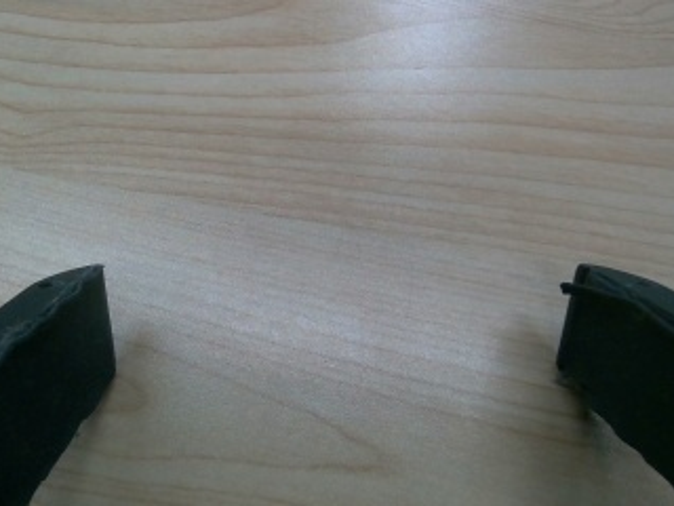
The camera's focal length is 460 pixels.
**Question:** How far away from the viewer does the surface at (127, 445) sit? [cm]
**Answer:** 8.6 cm

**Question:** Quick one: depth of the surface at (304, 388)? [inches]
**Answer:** 3.7 in

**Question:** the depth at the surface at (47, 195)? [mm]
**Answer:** 109 mm

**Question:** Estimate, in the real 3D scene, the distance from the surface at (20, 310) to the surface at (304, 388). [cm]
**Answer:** 5.4 cm

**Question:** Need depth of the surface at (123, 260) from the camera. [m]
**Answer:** 0.103 m

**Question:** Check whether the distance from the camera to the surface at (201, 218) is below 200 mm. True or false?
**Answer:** true

